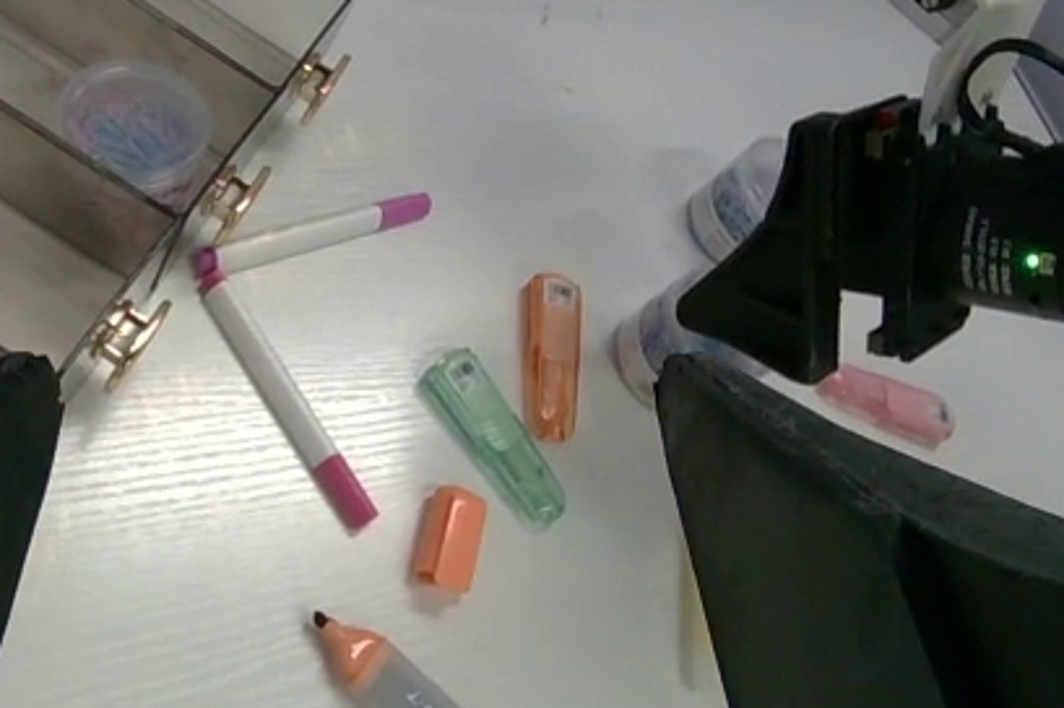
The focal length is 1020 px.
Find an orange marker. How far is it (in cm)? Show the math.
Position in the image: (552, 298)
Edge pixels: (552, 274), (552, 438)
Size in pixels = 438 - 274 = 164 px
Real size ≈ 8.1 cm
Depth = focal length · real size / size in pixels = 1020 · 8.1 / 164 = 50.4 cm
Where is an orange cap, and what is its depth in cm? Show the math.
Position in the image: (453, 514)
Edge pixels: (440, 586), (460, 487)
Size in pixels = √((460 - 440)² + (586 - 487)²) = 101 px
Real size ≈ 4.1 cm
Depth = focal length · real size / size in pixels = 1020 · 4.1 / 101 = 41.4 cm
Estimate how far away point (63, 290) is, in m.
0.406
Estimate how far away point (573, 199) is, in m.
0.544
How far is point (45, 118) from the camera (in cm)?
43.7
